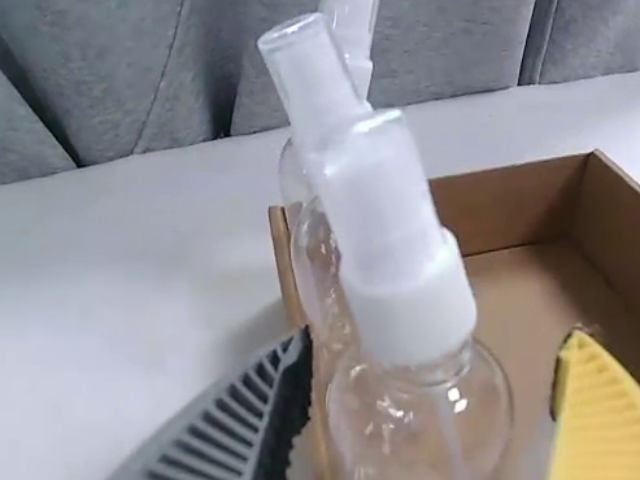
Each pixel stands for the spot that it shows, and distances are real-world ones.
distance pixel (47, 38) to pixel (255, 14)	130 mm
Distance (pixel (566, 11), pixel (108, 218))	359 mm
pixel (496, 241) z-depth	303 mm
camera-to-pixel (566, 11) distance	429 mm
